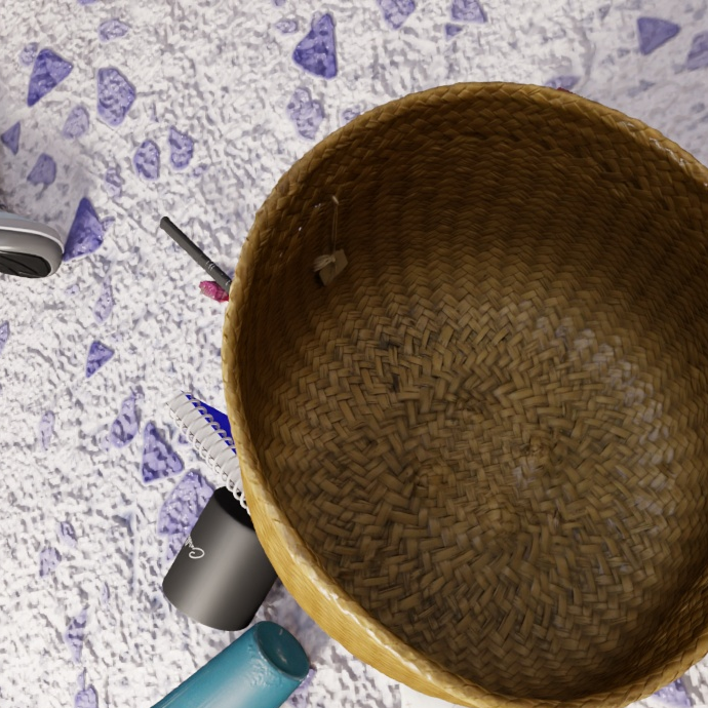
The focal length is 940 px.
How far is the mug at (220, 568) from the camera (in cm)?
77.1
